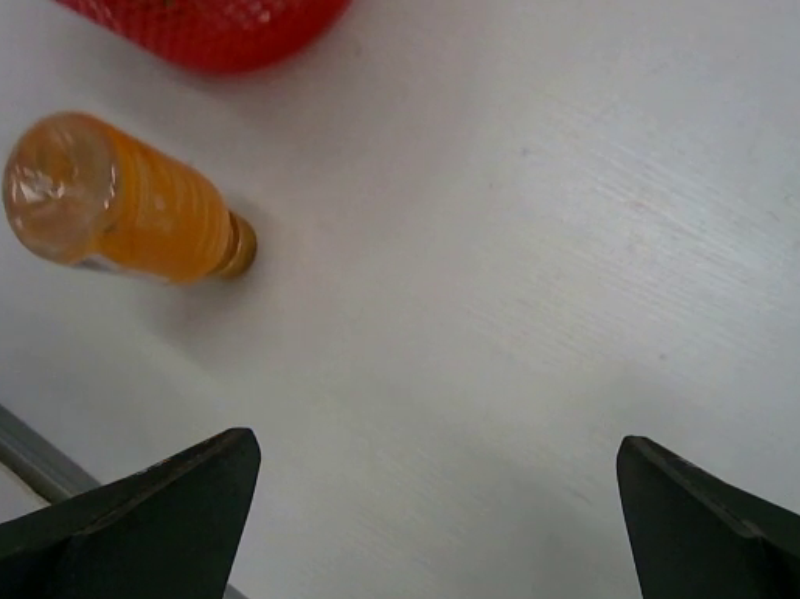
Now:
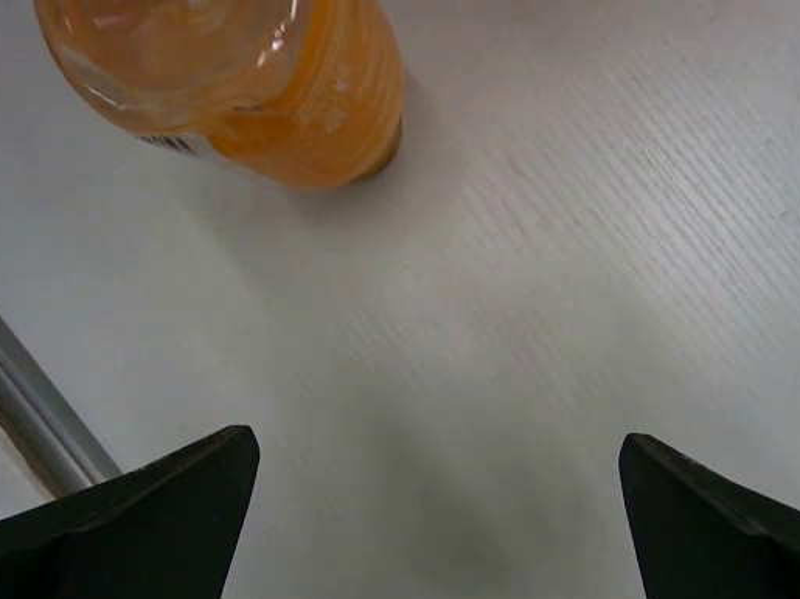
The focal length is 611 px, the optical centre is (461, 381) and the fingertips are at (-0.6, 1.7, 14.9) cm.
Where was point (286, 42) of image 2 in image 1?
[116, 191]
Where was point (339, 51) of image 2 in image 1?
[149, 188]
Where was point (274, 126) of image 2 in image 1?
[129, 235]
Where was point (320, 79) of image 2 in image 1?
[145, 205]
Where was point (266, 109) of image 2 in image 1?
[118, 227]
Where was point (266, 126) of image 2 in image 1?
[125, 237]
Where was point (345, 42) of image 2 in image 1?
[151, 183]
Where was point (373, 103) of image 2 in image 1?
[194, 214]
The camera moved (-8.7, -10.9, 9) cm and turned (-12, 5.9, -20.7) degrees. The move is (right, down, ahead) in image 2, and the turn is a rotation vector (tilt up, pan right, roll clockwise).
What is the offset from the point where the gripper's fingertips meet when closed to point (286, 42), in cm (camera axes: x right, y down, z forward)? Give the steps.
Same point in image 1: (116, 191)
Lens distortion: small
Without the rotation = (116, 191) rotated by (12, -5.9, 20.7) degrees = (114, -127)
Disparity in x = 114 - 286 = -172 px
Pixels from centre = 114 - 461 = -347 px
Depth = (focal length · move right - pixels from centre · move ahead) / disparity = (611 · (-8.7) - (-347) · 9) / (-172) = (-5315.7 - (-3123)) / (-172) = -2192.7 / (-172) = 12.7 cm
Right of the camera = (x - centre x) · depth / focal length = (286 - 461) · 12.7 / 611 = -3.6 cm
Down from the camera = (y - centre y) · depth / focal length = (42 - 381) · 12.7 / 611 = -7.0 cm
Offset = (right, down, depth) - fingertips = (-3.6, -7.0, 12.7) - (-0.6, 1.7, 14.9) = (-3.0, -8.7, -2.2) cm
Would closing now pinch that exact spot? no
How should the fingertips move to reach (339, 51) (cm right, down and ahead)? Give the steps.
Same point in image 1: (149, 188)
Lens distortion: small
Without the rotation = (149, 188) rotated by (12, -5.9, 20.7) degrees = (155, -113)
Disparity in x = 155 - 339 = -184 px
Pixels from centre = 155 - 461 = -306 px
Depth = (focal length · move right - pixels from centre · move ahead) / disparity = (611 · (-8.7) - (-306) · 9) / (-184) = (-5315.7 - (-2754)) / (-184) = -2561.7 / (-184) = 13.9 cm
Right of the camera = (x - centre x) · depth / focal length = (339 - 461) · 13.9 / 611 = -2.8 cm
Down from the camera = (y - centre y) · depth / focal length = (51 - 381) · 13.9 / 611 = -7.5 cm
Offset = (right, down, depth) - fingertips = (-2.8, -7.5, 13.9) - (-0.6, 1.7, 14.9) = (-2.2, -9.2, -1.0) cm
Would closing now pinch that exact spot? no
